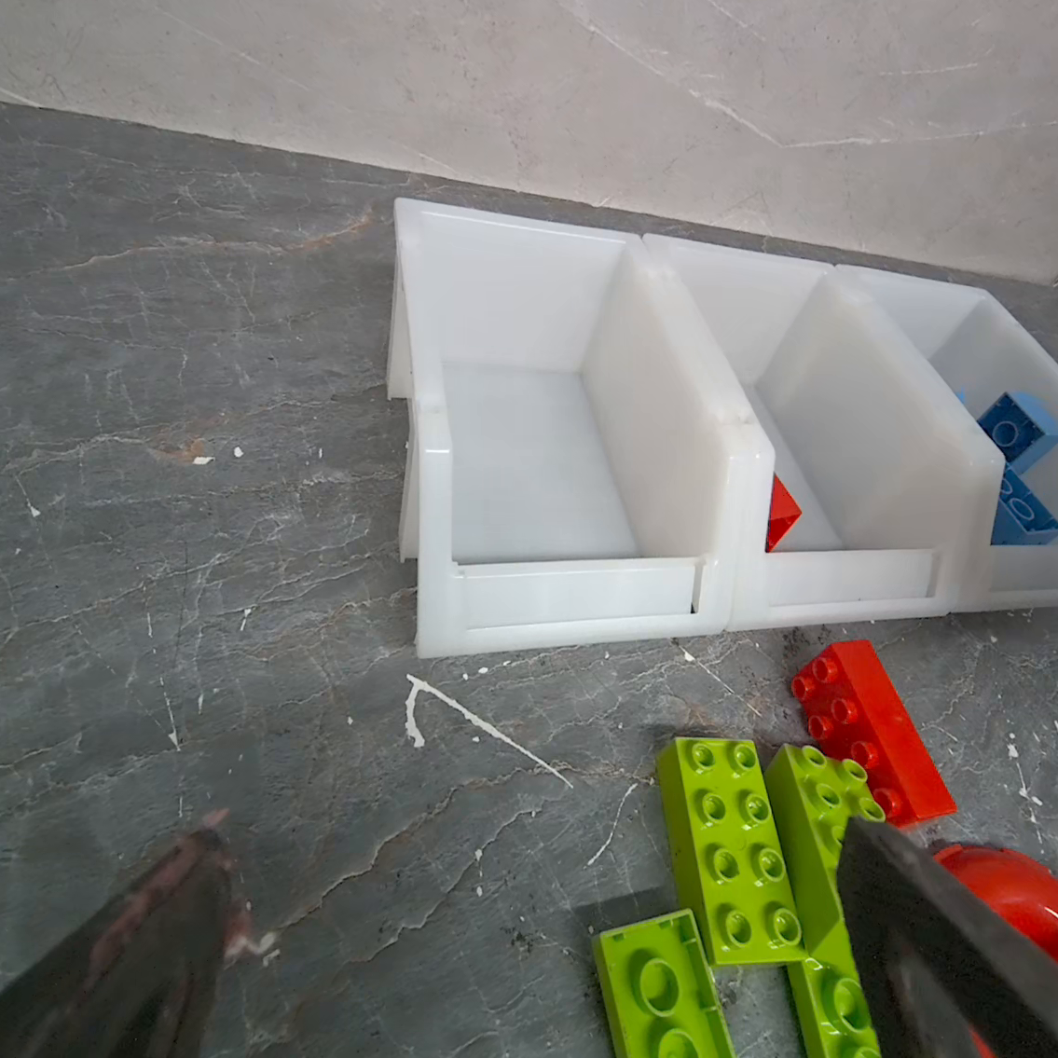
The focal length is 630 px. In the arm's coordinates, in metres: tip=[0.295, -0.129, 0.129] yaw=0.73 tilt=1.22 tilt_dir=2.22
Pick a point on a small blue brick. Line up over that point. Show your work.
Small blue brick: at (1019, 424)
Where the gripper would land: (441, 1002)
Error right in the picture: about 0.283 m
Error up in the picture: about 0.239 m
Picture right, in the arm's axes = (cos(yaw), sin(yaw)) = (cos(0.73), sin(0.73)) = (0.745, 0.667)
Picture up, in the arm's axes = (-sin(yaw), cos(yaw)) = (-0.667, 0.745)
Move = error right * picture right + error up * picture up = 0.283 * (0.745, 0.667) + 0.239 * (-0.667, 0.745) = (0.051, 0.367) m
New position = tip + move = (0.295, -0.129) + (0.051, 0.367) = (0.346, 0.238) m
Distance to move = sqrt(0.051^2 + 0.367^2) = 0.371 m
Lined up before the move (within 0.02 m)? 0.371 >= 0.02, so no
